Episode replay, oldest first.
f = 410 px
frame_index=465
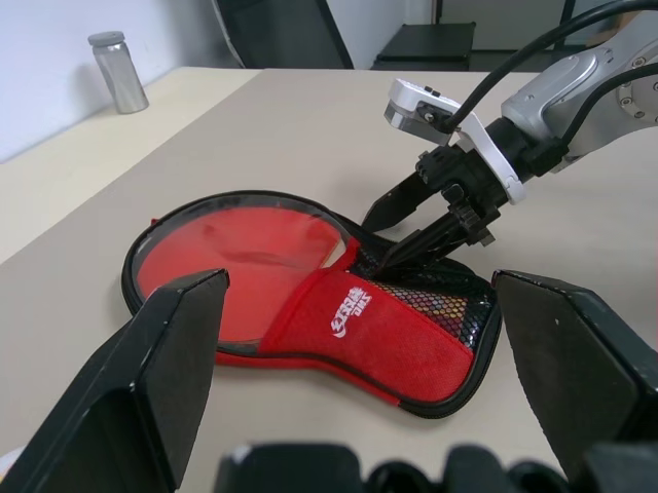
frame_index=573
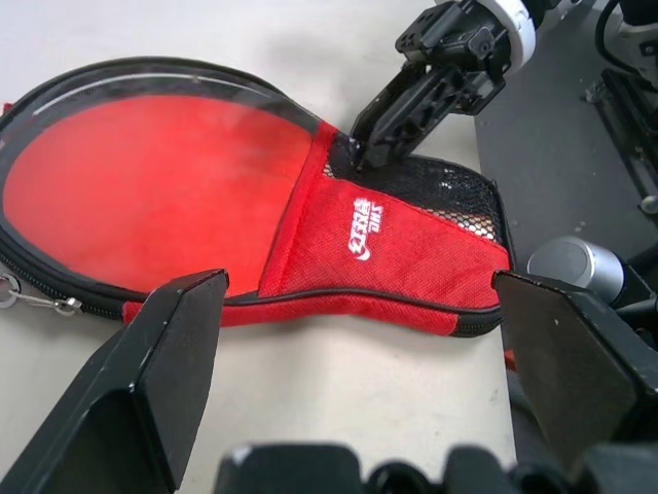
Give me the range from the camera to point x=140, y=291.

6.8 inches.

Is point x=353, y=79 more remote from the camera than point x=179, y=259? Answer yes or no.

Yes.

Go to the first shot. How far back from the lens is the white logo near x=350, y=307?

10.3 inches.

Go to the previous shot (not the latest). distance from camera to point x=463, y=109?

9.2 inches.

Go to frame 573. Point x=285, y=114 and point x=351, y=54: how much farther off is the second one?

3.9 inches.

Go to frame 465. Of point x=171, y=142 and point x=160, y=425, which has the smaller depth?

Point x=160, y=425.

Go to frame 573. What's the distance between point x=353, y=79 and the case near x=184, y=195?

7.3 inches.

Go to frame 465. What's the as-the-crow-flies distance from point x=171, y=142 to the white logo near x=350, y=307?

16.5 inches.

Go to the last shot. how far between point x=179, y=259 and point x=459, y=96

6.7 inches.

